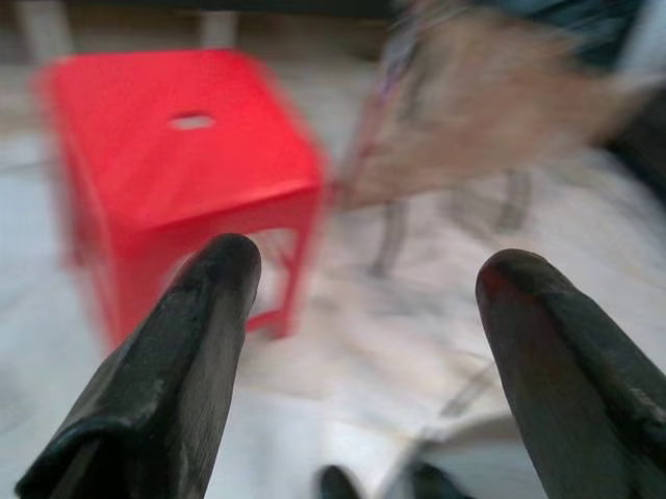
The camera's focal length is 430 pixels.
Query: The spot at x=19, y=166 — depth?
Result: 89.0 centimeters
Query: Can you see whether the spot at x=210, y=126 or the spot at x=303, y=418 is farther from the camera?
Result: The spot at x=303, y=418
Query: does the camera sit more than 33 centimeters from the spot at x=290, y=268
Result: Yes
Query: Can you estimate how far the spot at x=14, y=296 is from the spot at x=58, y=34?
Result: 60.5 centimeters
